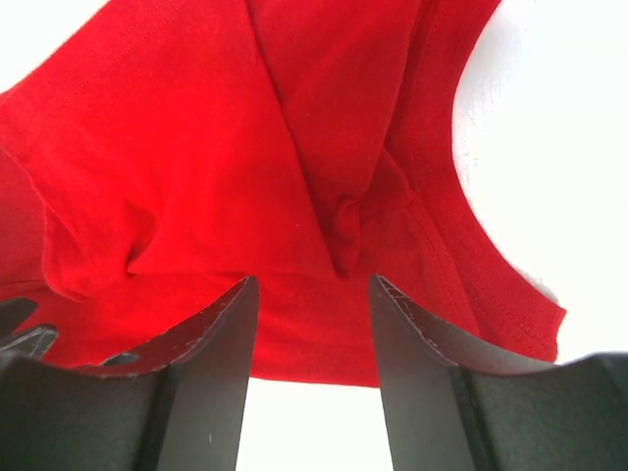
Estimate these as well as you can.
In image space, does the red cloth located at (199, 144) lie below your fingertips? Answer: no
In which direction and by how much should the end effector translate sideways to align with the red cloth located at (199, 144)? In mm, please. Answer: 52 mm left
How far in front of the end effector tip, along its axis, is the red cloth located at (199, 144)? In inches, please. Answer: 2.5 in
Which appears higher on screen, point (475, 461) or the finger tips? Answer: the finger tips
